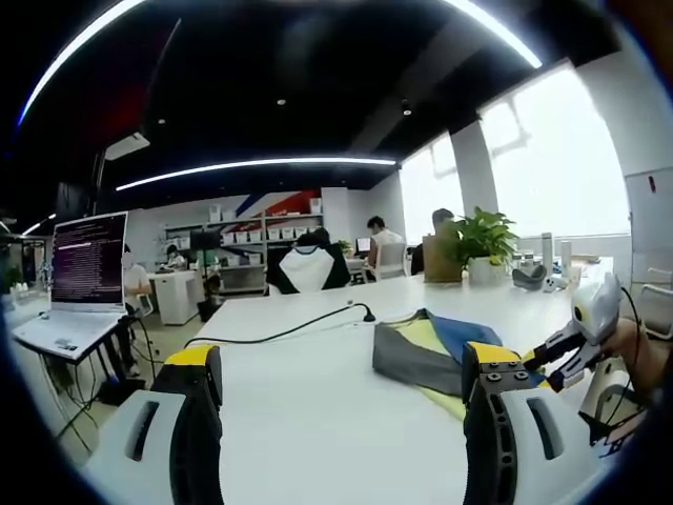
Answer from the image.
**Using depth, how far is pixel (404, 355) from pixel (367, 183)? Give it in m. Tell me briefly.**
About 5.66 meters, straight-line.

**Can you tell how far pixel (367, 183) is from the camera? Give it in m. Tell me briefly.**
Roughly 5.67 meters from the viewpoint.

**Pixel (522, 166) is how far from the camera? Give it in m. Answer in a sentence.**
Its depth is about 1.82 meters.

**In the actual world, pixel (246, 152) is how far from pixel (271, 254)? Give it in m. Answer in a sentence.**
They're about 3.01 meters apart.

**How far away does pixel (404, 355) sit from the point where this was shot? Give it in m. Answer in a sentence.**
The depth is 0.38 meters.

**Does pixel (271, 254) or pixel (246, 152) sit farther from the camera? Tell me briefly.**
Pixel (246, 152), by depth.

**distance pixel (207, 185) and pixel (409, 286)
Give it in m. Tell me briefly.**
About 5.40 meters apart.

